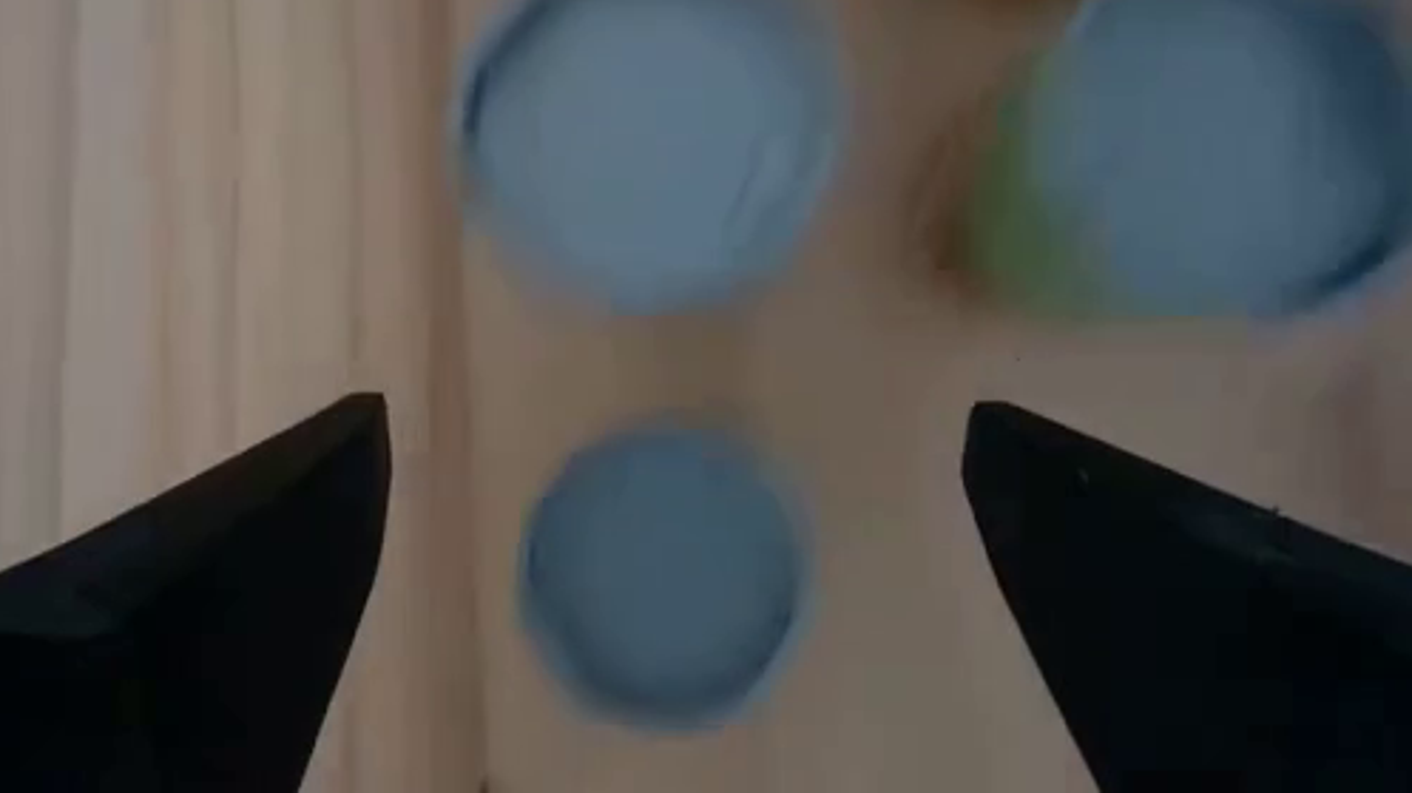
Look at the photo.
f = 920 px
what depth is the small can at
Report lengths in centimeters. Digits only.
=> 19.6
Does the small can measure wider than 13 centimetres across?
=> no
